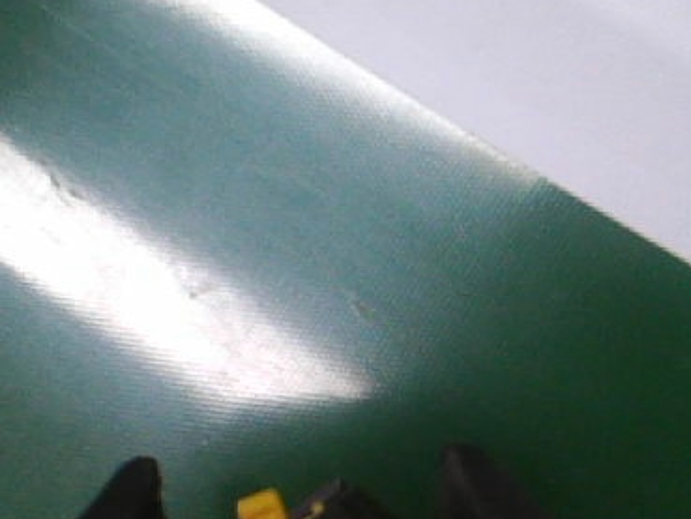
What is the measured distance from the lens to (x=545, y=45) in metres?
0.256

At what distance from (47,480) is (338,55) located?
94mm

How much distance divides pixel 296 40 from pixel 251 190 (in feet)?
0.100

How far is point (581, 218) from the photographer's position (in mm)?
171

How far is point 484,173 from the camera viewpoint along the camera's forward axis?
172mm

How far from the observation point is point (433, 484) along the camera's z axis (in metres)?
0.161

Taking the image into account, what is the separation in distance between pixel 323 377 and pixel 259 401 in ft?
0.040

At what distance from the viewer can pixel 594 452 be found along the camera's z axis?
0.163 meters

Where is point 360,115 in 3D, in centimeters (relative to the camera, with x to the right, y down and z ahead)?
(0.3, -2.7, 17.4)

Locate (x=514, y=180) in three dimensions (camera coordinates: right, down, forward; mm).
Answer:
(31, -14, 172)

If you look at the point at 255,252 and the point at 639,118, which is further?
the point at 639,118

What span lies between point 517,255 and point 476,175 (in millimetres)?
17

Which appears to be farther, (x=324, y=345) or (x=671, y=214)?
(x=671, y=214)

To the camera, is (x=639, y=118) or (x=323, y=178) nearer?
(x=323, y=178)

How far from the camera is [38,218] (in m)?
0.169

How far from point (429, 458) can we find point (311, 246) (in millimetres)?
43

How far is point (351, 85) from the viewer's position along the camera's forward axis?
0.574ft

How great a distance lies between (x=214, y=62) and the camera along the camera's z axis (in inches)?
6.91

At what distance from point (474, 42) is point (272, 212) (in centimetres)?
11.1

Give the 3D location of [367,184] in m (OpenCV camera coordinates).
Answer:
(0.004, -0.014, 0.171)

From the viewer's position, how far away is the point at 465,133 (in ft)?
0.569
